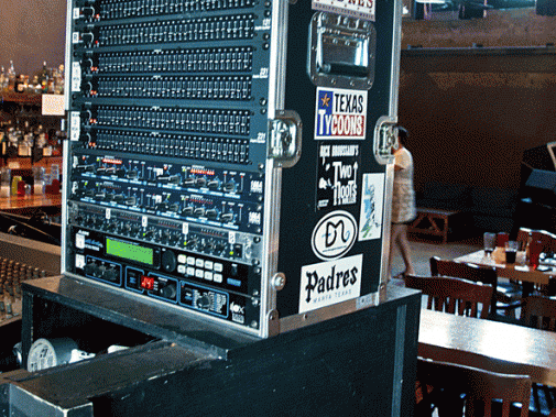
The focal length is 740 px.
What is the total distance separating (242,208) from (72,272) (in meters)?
0.51

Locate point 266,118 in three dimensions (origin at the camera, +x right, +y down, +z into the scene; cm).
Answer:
(-2, -15, 124)

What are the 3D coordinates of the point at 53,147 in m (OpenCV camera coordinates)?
(-2.30, -0.63, 7.59)

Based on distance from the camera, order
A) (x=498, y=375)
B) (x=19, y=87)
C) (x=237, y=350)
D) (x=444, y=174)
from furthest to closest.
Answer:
(x=444, y=174)
(x=19, y=87)
(x=498, y=375)
(x=237, y=350)

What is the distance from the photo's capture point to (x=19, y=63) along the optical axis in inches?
285

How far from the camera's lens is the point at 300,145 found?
128cm

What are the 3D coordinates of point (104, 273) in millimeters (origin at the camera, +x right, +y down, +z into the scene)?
(-354, 131, 1522)

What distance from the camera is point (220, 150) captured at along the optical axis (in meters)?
1.32

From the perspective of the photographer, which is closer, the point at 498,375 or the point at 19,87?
the point at 498,375

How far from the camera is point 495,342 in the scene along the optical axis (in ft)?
10.2

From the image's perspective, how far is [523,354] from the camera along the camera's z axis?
2967mm

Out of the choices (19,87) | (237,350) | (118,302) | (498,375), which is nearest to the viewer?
(237,350)

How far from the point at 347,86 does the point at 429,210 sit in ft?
29.7

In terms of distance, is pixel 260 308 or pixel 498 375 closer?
pixel 260 308

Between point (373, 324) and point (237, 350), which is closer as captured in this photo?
point (237, 350)

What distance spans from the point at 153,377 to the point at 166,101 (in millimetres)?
555

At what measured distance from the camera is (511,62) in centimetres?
1052

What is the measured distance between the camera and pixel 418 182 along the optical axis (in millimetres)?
11592

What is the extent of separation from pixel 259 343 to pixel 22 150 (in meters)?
6.56

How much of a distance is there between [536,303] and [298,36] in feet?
9.14

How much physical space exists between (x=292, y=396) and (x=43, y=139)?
669 centimetres

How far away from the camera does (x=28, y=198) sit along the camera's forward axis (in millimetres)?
6554

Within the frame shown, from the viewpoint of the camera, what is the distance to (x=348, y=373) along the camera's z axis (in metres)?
1.44
